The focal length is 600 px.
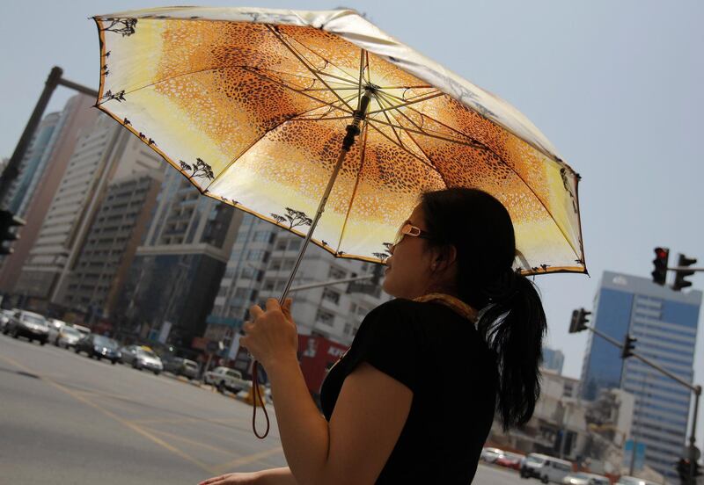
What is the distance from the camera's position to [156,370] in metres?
34.6

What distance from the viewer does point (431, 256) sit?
167 centimetres

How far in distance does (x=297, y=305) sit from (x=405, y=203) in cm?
6118

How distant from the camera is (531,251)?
2848mm

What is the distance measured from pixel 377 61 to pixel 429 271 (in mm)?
1301

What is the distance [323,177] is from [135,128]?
3.29ft

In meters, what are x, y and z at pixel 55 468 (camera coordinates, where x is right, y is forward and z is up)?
(-2.83, 5.69, -2.16)

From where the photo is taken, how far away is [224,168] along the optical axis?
327 cm

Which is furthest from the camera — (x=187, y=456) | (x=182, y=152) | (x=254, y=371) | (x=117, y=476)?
(x=187, y=456)

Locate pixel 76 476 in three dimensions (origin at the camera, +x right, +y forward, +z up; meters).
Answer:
(-2.60, 5.61, -2.21)

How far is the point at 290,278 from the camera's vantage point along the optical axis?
2336 mm

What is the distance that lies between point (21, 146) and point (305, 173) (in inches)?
299

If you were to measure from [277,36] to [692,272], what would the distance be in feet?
39.6

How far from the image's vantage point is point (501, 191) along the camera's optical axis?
9.48 ft

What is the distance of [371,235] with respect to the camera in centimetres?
335

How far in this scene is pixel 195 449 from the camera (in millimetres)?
8844

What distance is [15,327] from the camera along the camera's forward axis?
27422 mm

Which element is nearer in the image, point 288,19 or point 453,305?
point 453,305

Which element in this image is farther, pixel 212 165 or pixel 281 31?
pixel 212 165

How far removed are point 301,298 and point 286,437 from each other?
6295cm

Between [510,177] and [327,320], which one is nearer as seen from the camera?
[510,177]

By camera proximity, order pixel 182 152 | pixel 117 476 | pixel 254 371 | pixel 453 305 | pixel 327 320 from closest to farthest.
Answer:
1. pixel 453 305
2. pixel 254 371
3. pixel 182 152
4. pixel 117 476
5. pixel 327 320

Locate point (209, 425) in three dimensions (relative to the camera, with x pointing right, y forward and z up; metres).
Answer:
(-2.99, 12.48, -3.84)
